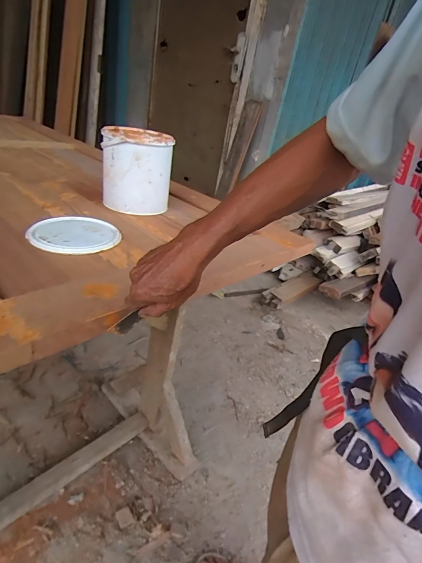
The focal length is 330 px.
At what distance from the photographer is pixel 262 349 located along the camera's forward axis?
70.64 inches

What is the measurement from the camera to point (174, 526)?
0.984 m

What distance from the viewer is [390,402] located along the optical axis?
21.7 centimetres

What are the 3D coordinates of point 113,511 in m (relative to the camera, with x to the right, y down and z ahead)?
(-0.294, 0.692, 0.985)

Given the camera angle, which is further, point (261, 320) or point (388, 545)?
point (261, 320)

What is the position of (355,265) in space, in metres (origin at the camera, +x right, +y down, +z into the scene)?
(0.967, -0.104, 2.187)

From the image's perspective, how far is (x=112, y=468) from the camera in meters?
1.104

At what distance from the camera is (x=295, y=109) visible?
2.178 metres

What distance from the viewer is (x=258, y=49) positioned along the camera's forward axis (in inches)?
72.14

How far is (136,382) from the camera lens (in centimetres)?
120.0

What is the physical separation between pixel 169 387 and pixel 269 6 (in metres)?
1.978

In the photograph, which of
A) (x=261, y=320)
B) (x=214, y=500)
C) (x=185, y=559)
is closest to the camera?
(x=185, y=559)

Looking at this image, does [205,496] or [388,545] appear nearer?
[388,545]

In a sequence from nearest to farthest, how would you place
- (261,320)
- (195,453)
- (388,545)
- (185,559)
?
1. (388,545)
2. (185,559)
3. (195,453)
4. (261,320)

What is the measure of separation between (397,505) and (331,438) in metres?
0.074

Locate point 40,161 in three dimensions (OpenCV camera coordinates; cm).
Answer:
(-61.5, -43.4, 118.0)

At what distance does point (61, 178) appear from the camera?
3.374 feet

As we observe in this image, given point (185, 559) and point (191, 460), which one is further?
point (191, 460)

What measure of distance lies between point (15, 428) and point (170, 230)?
0.936m

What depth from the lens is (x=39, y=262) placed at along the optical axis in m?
0.589

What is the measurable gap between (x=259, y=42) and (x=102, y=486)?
2214 millimetres

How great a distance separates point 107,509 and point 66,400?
44.5cm

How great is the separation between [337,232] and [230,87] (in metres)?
1.178
